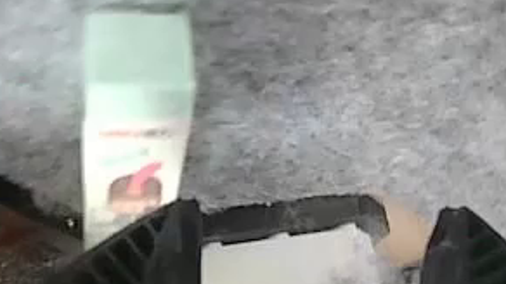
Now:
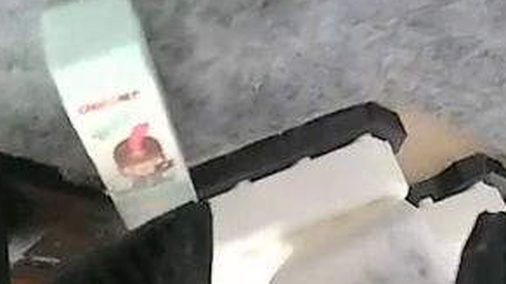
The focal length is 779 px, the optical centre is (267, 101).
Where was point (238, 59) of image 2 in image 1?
[252, 127]
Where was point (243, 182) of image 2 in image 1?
[214, 244]
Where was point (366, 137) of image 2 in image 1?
[350, 226]
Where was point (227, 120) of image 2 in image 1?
[220, 181]
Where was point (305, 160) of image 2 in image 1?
[284, 235]
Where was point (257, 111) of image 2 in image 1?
[252, 179]
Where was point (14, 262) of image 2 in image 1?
out of view
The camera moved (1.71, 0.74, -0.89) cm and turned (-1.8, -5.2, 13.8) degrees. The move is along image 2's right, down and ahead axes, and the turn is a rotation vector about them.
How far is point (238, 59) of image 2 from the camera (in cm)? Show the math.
Same point in image 1: (252, 127)
Lens distortion: small
Corrected for the turn = (252, 127) rotated by (1.8, 5.2, -13.8) degrees = (326, 97)
Disparity in x = 326 - 238 = 88 px
Pixels from centre = 326 - 267 = 59 px
Depth = (focal length * move right - pixels from centre * move ahead) / disparity = (779 * 1.71 - 59 * (-0.89)) / 88 = (1332.09 - (-52.51)) / 88 = 1384.6 / 88 = 15.7 cm
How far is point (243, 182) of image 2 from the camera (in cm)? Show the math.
Same point in image 1: (214, 244)
Lens distortion: small
Corrected for the turn = (214, 244) rotated by (1.8, 5.2, -13.8) degrees = (317, 219)
Disparity in x = 317 - 243 = 74 px
Pixels from centre = 317 - 267 = 50 px
Depth = (focal length * move right - pixels from centre * move ahead) / disparity = (779 * 1.71 - 50 * (-0.89)) / 74 = (1332.09 - (-44.5)) / 74 = 1376.59 / 74 = 18.6 cm
